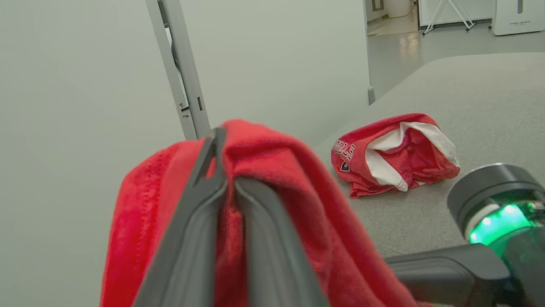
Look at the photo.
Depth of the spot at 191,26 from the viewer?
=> 28.3 in
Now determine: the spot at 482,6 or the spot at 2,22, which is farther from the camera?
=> the spot at 482,6
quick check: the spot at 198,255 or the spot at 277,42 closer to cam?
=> the spot at 198,255
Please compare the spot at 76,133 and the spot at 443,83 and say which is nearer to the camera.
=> the spot at 76,133
